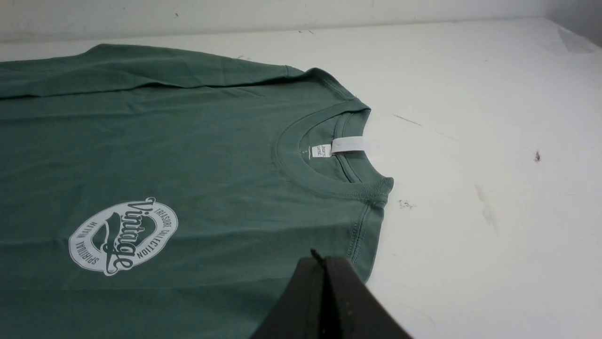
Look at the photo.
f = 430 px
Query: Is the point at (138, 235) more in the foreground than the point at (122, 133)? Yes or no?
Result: Yes
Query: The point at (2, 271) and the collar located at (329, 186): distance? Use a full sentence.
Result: distance from the point at (2, 271) to the collar located at (329, 186) is roughly 285 millimetres
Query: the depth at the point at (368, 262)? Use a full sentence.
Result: The range from the camera to the point at (368, 262) is 356 millimetres.
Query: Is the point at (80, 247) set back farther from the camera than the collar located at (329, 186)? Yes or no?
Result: No
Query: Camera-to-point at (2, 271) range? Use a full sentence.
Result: The scene depth at the point at (2, 271) is 331 millimetres.
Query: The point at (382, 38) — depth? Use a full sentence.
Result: The camera sees the point at (382, 38) at a depth of 811 millimetres.
